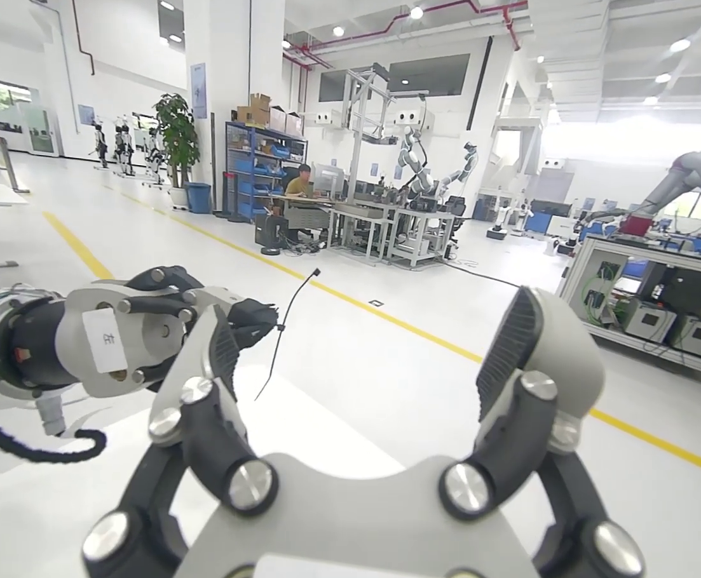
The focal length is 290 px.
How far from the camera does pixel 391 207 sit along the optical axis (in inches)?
154.59

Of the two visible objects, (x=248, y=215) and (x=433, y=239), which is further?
(x=248, y=215)

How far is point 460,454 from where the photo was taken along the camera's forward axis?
4.353 ft

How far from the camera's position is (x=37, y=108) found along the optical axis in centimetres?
604.3

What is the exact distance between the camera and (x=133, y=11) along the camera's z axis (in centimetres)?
613.3

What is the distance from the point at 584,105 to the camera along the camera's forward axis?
5.728 meters

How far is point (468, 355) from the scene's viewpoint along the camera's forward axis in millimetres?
2129

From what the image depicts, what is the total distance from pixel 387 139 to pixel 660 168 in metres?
5.435

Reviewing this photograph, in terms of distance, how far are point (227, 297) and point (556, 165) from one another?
26.165 feet

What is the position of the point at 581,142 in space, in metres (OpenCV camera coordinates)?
(5.030, -3.186, 5.896)

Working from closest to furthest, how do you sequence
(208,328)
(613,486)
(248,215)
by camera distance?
1. (208,328)
2. (613,486)
3. (248,215)

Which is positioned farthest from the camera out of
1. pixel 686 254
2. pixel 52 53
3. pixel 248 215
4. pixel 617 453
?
pixel 52 53

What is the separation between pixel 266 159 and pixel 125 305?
5334 mm

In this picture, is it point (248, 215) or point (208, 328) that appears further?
point (248, 215)

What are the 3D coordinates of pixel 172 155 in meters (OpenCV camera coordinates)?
(-3.032, -2.296, 4.930)

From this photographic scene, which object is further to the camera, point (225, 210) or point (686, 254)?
point (225, 210)

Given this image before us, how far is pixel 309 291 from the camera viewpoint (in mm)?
2840

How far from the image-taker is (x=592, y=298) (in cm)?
249.5

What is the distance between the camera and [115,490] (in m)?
0.377

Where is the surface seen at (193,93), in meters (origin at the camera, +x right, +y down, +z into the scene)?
(-2.545, -3.200, 4.672)

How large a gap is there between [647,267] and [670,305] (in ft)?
1.317

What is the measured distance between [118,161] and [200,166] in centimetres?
307.0

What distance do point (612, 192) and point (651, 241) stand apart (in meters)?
4.597
